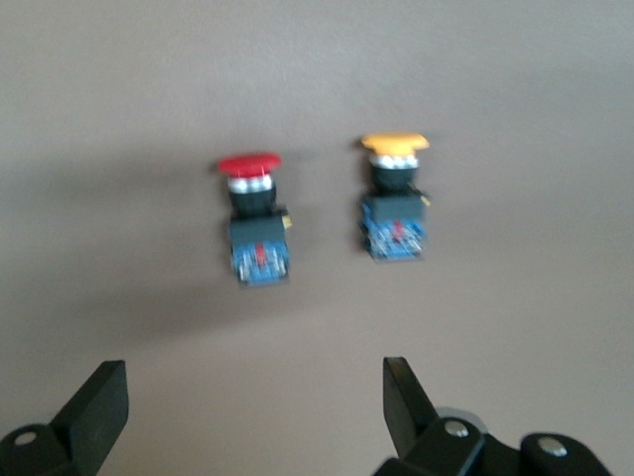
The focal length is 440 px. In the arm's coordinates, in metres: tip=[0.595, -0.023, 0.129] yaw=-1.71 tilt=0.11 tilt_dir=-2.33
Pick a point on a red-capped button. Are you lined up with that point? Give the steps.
Red-capped button: at (254, 231)
Spot straight below the gripper: (249, 275)
Gap right in the image ~ 0.004 m
Gap up in the image ~ 0.028 m
Image right, in the arm's axes = (cos(yaw), sin(yaw)) = (cos(-1.71), sin(-1.71)) = (-0.139, -0.990)
Image up, in the arm's axes = (-sin(yaw), cos(yaw)) = (0.990, -0.139)
Move = gap right * image right + gap up * image up = 0.004 * (-0.139, -0.990) + 0.028 * (0.990, -0.139) = (0.027, -0.008) m
Target = tip + move = (0.595, -0.023) + (0.027, -0.008) = (0.622, -0.031) m
Length of the move = sqrt(0.027**2 + (-0.008)**2) = 0.028 m
Lined up (within 0.02 m)? 0.028 >= 0.02, so no
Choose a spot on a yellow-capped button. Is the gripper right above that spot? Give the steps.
Yellow-capped button: at (395, 209)
Spot straight below the gripper: (249, 275)
Gap right in the image ~ 0.091 m
Gap up in the image ~ 0.038 m
Image right, in the arm's axes = (cos(yaw), sin(yaw)) = (cos(-1.71), sin(-1.71)) = (-0.139, -0.990)
Image up, in the arm's axes = (-sin(yaw), cos(yaw)) = (0.990, -0.139)
Move = gap right * image right + gap up * image up = 0.091 * (-0.139, -0.990) + 0.038 * (0.990, -0.139) = (0.025, -0.095) m
Target = tip + move = (0.595, -0.023) + (0.025, -0.095) = (0.620, -0.118) m
Length of the move = sqrt(0.025**2 + (-0.095)**2) = 0.098 m
Lined up (within 0.02 m)? 0.098 >= 0.02, so no
